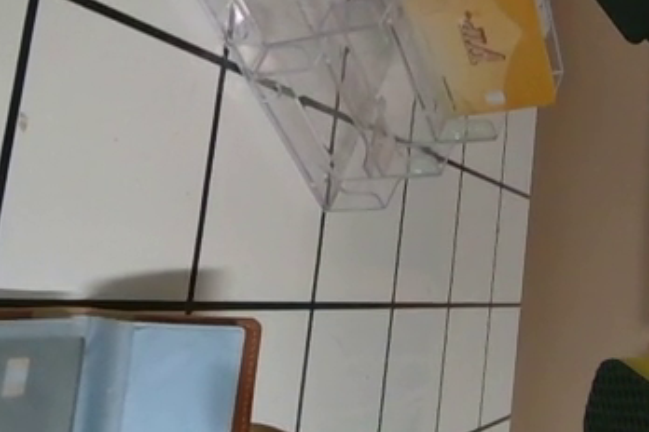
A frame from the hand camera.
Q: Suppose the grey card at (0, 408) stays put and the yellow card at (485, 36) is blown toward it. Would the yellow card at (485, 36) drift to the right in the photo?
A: no
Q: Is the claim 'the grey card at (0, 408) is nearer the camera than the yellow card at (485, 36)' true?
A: yes
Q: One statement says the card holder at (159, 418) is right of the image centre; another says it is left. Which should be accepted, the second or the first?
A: the second
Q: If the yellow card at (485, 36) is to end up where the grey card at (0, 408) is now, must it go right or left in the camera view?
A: left
